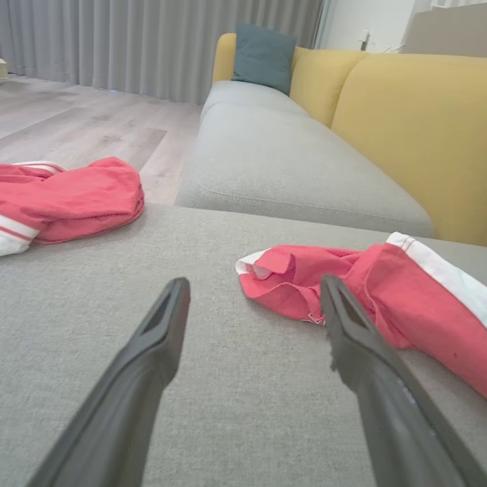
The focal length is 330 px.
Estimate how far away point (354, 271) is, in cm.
27.7
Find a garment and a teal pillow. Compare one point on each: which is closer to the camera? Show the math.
Garment: at (19, 203), depth ≈ 30.1 cm
Teal pillow: at (263, 46), depth ≈ 245.9 cm
Comparison: 30.1 < 245.9
Answer: garment
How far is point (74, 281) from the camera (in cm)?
28.6
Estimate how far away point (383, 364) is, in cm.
7.2
